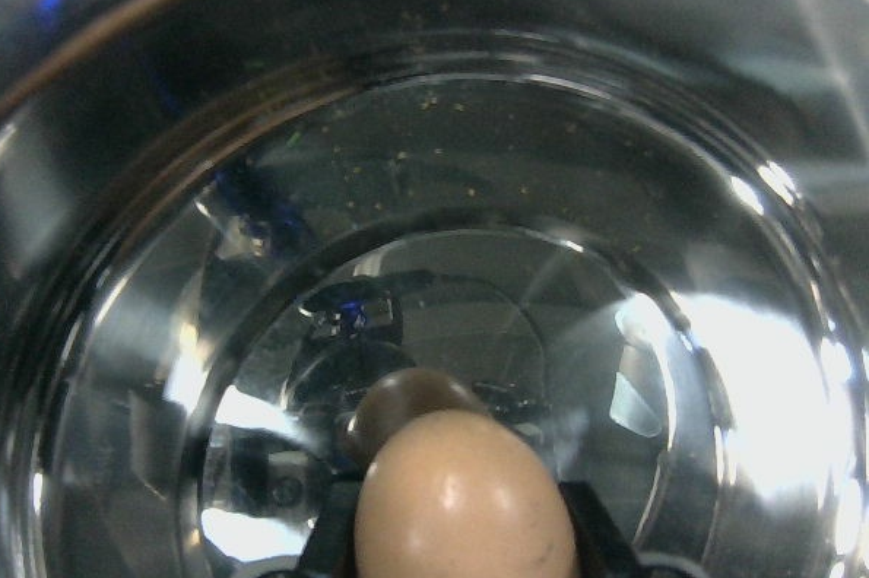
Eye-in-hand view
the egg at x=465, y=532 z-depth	0.136 m
